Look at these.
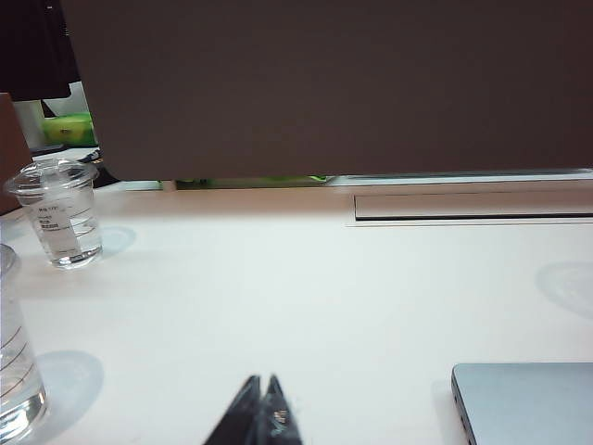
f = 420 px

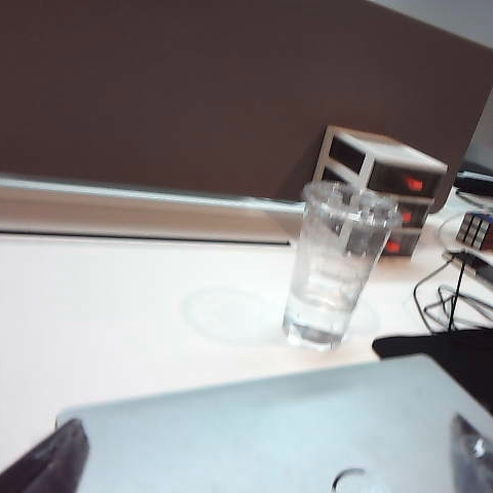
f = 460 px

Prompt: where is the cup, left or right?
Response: Right

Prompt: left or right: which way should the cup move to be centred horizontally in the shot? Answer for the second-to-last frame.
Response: Right

